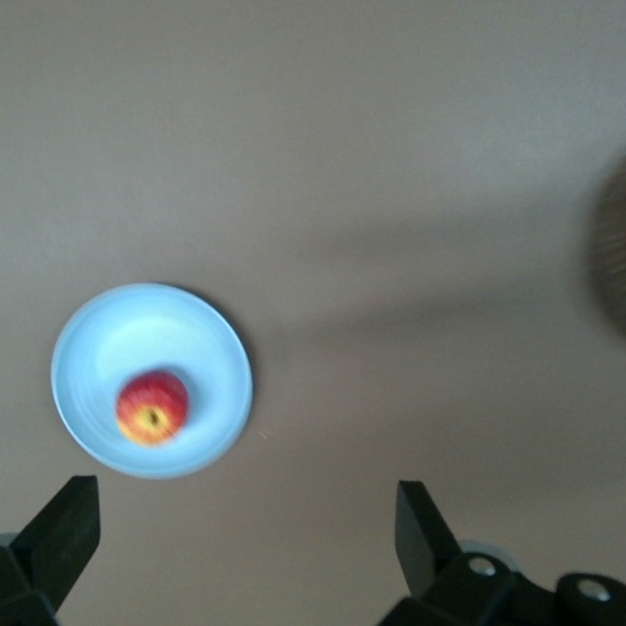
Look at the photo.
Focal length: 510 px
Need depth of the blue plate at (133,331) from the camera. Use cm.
51.8 cm
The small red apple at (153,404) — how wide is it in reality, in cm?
7.1 cm
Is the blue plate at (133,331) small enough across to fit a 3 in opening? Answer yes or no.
No
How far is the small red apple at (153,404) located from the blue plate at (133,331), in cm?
8.8 cm
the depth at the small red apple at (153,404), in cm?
47.2 cm
